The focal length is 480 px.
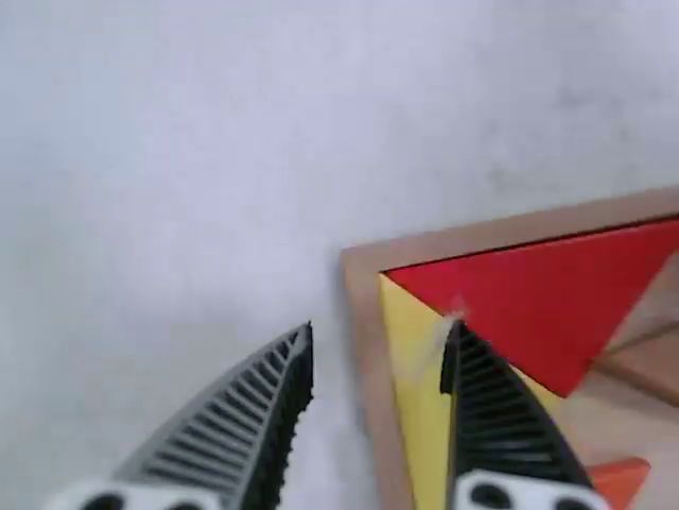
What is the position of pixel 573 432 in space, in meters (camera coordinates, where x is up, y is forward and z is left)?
(-0.055, 0.150, -0.073)

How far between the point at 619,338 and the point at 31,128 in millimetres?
213

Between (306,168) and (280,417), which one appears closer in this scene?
(280,417)

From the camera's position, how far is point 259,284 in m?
0.164

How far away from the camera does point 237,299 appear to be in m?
0.164

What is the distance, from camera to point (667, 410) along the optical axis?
0.147m

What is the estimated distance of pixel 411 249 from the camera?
0.496 feet

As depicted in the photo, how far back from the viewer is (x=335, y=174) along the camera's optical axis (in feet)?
0.536

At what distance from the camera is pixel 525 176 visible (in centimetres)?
15.7

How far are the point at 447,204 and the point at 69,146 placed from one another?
0.135m

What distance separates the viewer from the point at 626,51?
157mm

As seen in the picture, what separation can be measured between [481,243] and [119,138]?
130 millimetres

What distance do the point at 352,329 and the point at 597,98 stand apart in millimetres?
110

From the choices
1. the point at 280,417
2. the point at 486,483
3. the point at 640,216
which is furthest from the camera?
the point at 640,216

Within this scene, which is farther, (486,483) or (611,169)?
(611,169)

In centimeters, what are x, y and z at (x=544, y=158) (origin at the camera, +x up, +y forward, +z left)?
(3.2, 15.7, -6.7)

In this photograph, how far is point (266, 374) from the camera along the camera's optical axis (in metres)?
0.108
